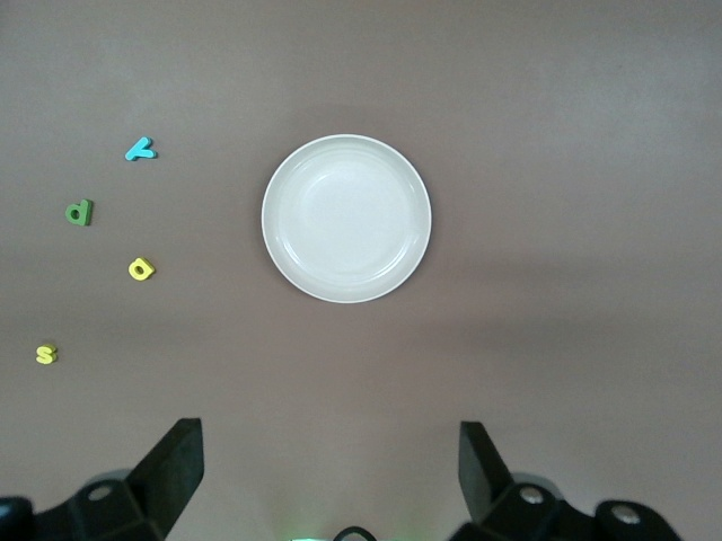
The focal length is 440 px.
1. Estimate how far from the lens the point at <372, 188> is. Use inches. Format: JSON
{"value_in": 20.5}
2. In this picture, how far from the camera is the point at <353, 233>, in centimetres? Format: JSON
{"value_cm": 53.5}
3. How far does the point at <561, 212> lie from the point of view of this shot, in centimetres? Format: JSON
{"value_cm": 53.6}
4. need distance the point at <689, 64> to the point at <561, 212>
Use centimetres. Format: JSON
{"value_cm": 21.4}
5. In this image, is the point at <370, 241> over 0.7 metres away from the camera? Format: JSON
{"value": false}
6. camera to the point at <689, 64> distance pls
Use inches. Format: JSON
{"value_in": 19.6}
